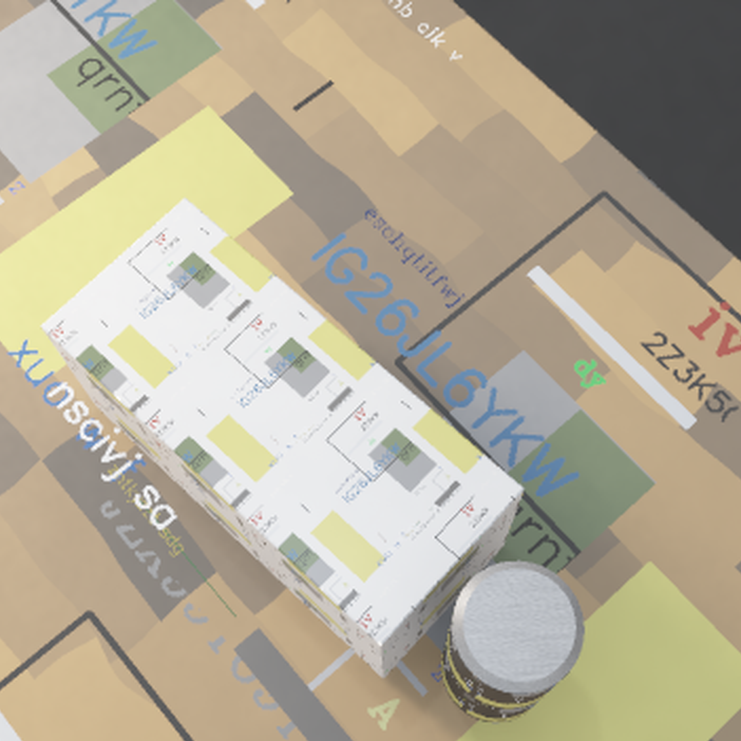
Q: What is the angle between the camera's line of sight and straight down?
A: 22°.
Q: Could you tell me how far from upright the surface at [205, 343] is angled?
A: 90°.
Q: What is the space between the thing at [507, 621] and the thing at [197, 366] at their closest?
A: 11 millimeters.
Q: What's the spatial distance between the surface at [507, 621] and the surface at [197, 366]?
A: 182 millimeters.
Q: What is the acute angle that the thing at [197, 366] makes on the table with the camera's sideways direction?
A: 43°.
